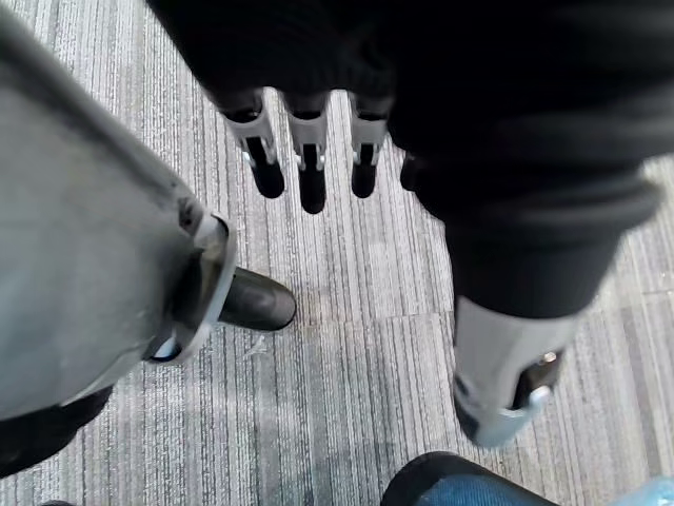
<question>Depth estimate for the spot at column 408, row 258, please.
[A] 76.5 cm
[B] 45.6 cm
[C] 128.1 cm
[D] 214.7 cm</question>
<answer>B</answer>
<question>quick q: the spot at column 50, row 246 farther from cam than the spot at column 157, row 173?
[A] Yes
[B] No</question>
<answer>B</answer>
<question>Estimate how far from the lens the spot at column 658, row 342 is.
[A] 77.3 cm
[B] 54.3 cm</question>
<answer>B</answer>
